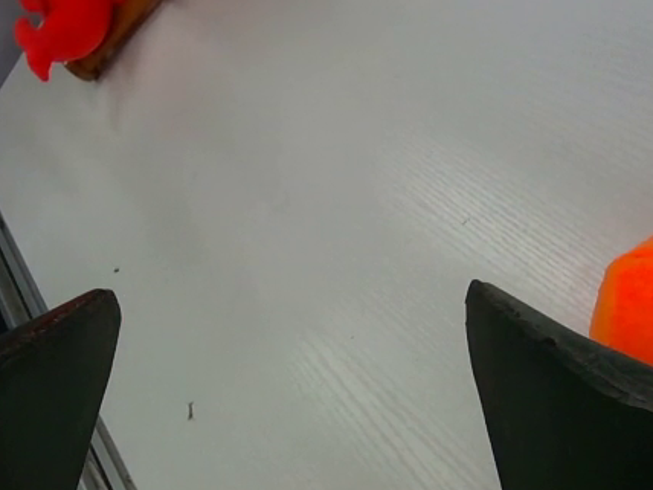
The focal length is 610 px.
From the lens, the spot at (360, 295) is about 0.37 meters away.
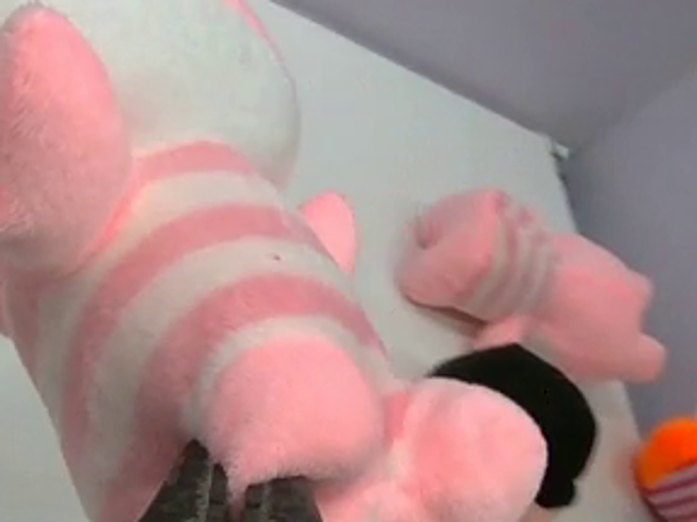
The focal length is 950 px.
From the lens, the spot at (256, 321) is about 0.14 meters away.
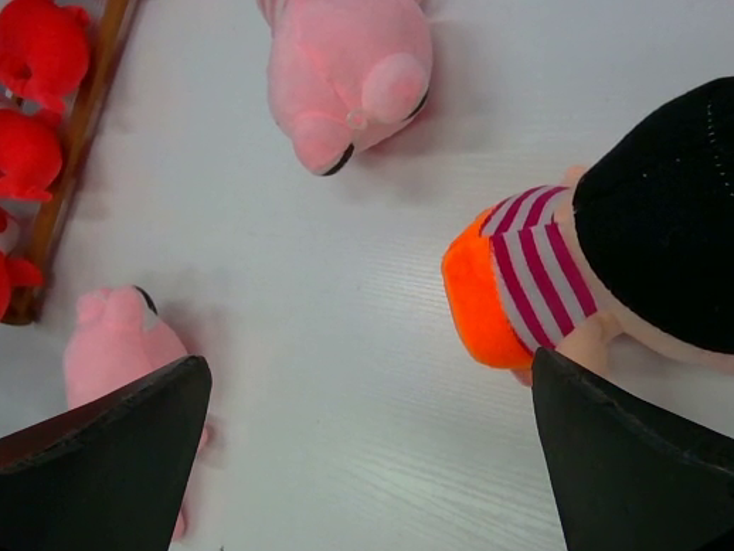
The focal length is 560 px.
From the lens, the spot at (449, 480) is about 0.32 meters away.
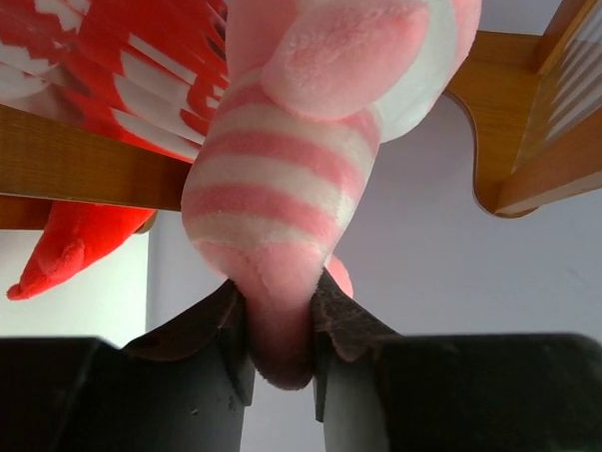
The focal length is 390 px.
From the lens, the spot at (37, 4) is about 0.12 meters away.
